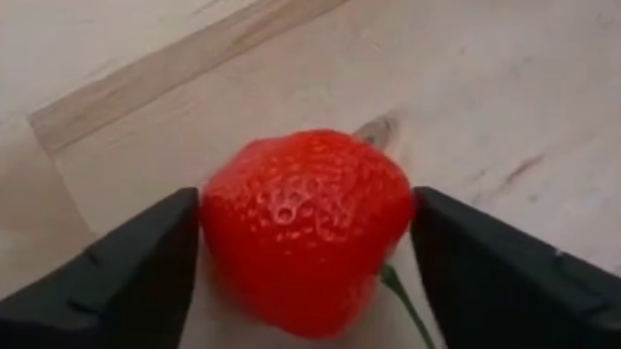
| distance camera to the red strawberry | 9.3 cm |
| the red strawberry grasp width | 3.7 cm |
